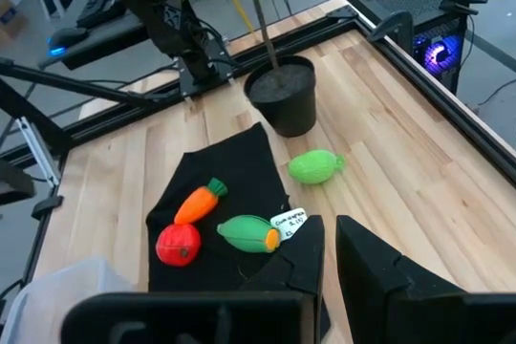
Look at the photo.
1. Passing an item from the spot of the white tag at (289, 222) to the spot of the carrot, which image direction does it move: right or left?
left
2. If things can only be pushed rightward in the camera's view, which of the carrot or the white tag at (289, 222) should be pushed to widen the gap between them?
the white tag
